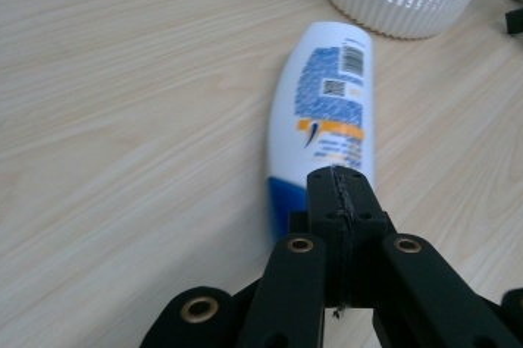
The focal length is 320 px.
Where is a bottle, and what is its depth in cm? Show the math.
Position in the image: (322, 99)
Opposite edges: (268, 130), (373, 130)
Size in the image = 373 - 268 = 105 px
Physical size ≈ 5.9 cm
Distance = focal length × physical size / size in the image = 320 × 5.9 / 105 = 18.0 cm
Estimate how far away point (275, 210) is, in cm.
15.1
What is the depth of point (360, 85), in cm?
19.2
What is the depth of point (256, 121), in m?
0.205
